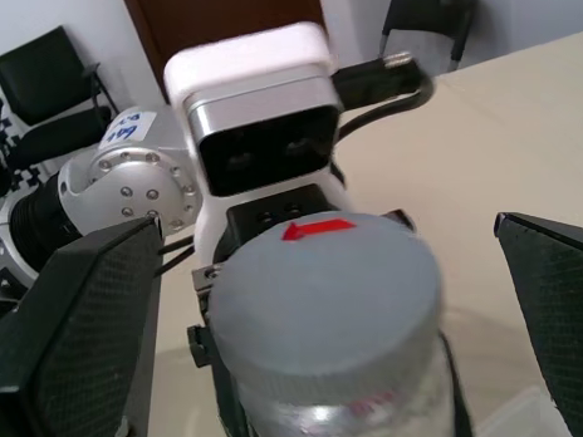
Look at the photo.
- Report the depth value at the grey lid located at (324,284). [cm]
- 9.4 cm
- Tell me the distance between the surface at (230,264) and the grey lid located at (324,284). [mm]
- 22 mm
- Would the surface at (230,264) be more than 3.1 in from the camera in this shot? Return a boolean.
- true
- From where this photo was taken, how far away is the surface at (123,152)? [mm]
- 237 mm
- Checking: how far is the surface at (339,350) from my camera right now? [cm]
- 8.4 cm
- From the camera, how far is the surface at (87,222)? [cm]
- 24.9 cm
